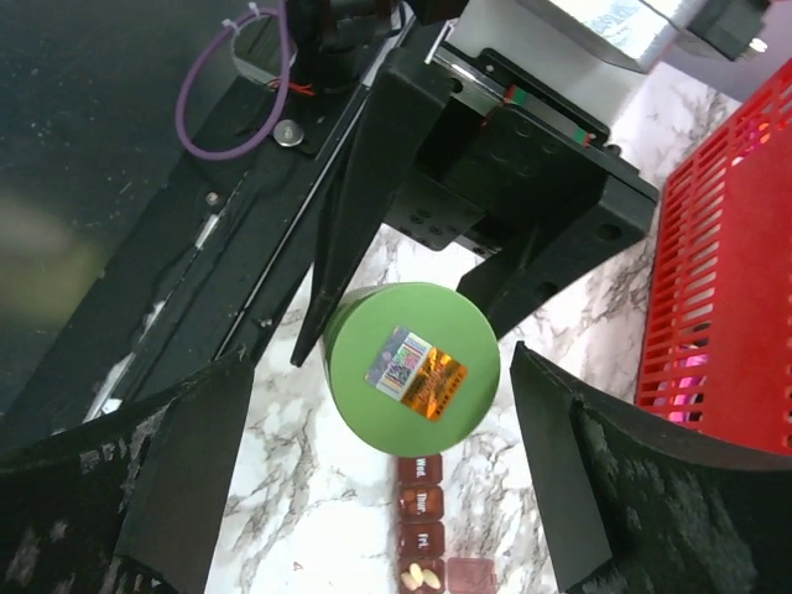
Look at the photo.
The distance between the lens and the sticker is 136 millimeters.
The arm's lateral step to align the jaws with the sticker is 9 millimeters right.
